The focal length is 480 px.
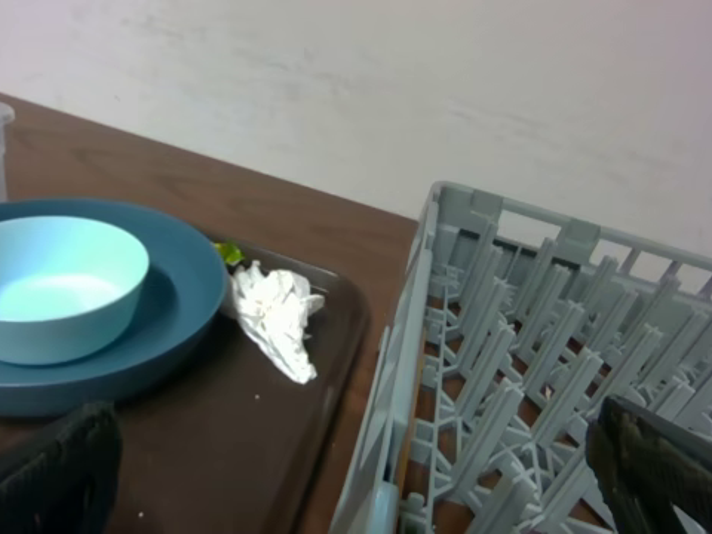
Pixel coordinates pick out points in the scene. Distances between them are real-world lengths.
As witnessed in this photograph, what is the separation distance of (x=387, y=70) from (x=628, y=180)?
300 millimetres

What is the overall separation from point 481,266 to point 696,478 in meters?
0.424

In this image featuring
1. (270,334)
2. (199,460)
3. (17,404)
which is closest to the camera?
(17,404)

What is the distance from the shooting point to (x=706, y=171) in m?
0.525

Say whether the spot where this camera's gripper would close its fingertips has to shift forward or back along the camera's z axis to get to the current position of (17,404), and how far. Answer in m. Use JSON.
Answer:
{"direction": "forward", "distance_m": 0.133}

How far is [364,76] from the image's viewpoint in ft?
1.833

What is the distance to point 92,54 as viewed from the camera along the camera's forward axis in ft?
2.026

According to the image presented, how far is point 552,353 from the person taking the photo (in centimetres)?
34.8

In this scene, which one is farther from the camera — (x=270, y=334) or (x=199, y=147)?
(x=199, y=147)

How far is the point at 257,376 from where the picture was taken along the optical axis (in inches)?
12.87

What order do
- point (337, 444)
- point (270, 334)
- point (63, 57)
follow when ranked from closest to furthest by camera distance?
point (337, 444) < point (270, 334) < point (63, 57)

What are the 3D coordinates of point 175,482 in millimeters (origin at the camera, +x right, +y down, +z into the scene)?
(-95, 113, 250)

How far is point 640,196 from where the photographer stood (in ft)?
1.810

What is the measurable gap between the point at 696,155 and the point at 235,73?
1.753 feet

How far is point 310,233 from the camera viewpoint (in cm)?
52.6

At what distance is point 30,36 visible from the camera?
2.054ft

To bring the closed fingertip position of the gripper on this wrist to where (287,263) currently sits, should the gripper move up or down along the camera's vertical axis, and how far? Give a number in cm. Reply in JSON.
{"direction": "up", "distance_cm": 3.8}

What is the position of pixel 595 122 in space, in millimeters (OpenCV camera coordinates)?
(262, -158, 527)

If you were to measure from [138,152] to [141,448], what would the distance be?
45.1 centimetres

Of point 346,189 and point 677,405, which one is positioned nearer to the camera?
point 677,405

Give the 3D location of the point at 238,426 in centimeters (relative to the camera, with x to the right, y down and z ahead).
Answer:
(-7.1, 9.6, 28.9)

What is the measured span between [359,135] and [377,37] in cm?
11.2

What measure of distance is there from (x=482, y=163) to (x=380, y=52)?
0.175 m

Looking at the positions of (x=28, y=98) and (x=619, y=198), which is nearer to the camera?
(x=619, y=198)

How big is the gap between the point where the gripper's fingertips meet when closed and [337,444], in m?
0.216

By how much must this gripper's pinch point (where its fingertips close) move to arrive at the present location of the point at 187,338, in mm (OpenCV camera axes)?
(-95, 7, 179)

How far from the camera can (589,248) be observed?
457 millimetres
